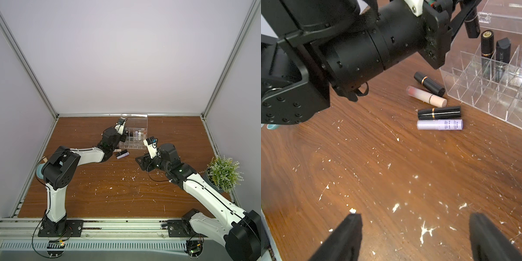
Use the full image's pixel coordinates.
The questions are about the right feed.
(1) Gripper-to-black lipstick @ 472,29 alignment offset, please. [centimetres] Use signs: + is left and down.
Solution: [-10, -8]
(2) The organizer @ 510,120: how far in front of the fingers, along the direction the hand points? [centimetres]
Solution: 20
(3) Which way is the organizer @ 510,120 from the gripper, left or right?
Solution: right
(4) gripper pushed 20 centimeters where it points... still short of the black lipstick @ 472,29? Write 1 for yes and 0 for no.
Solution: 1
